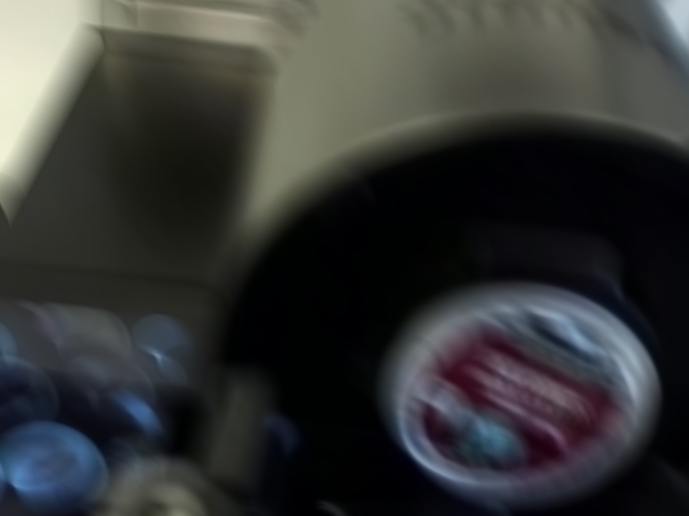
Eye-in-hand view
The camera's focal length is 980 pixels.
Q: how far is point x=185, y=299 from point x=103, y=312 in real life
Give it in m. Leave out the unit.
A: 0.024
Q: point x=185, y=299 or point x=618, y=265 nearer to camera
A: point x=618, y=265
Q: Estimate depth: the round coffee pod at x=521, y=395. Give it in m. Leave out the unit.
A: 0.187
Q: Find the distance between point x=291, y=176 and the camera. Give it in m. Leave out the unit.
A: 0.181
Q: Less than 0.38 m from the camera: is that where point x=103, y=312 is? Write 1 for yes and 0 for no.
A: 1
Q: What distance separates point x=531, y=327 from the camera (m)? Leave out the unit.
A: 0.178
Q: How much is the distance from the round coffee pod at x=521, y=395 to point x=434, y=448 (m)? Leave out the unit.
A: 0.020
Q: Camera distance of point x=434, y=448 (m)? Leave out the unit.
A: 0.192
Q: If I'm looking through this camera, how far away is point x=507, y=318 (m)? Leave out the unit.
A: 0.177
